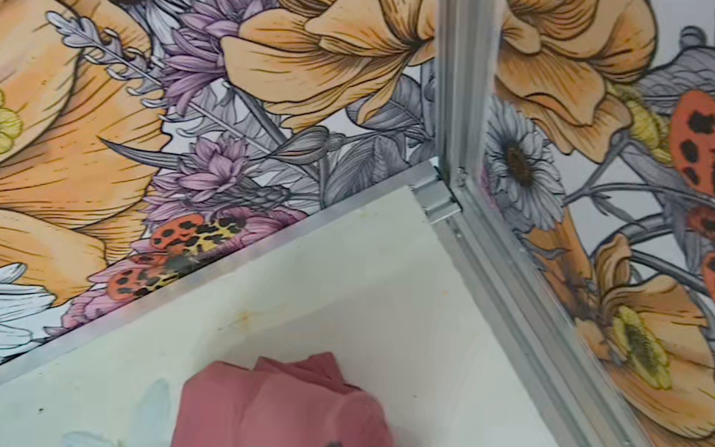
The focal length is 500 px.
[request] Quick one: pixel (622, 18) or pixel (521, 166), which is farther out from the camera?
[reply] Pixel (521, 166) is the farther one.
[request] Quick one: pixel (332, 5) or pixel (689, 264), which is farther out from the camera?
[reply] Pixel (332, 5) is the farther one.
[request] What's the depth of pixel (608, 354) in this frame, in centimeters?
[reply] It's about 44.2 cm away.
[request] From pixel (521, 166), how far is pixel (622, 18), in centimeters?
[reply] Roughly 19.9 cm.
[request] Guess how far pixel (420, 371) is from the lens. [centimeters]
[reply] Approximately 44.0 cm.
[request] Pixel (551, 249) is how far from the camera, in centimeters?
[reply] Estimated at 46.0 cm.
